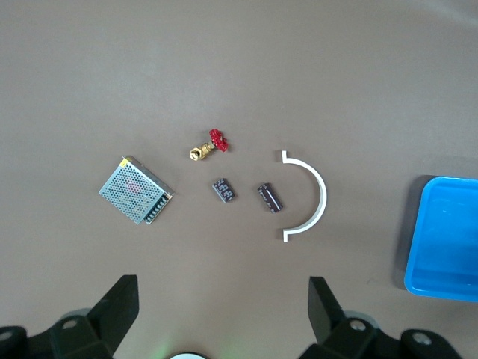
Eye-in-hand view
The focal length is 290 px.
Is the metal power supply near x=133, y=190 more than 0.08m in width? yes
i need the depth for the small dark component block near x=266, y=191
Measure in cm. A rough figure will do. Its depth is about 61cm.
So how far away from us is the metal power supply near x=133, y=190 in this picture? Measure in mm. It's 614mm away.
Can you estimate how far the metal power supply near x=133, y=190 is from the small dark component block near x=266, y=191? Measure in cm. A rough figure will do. About 28cm.
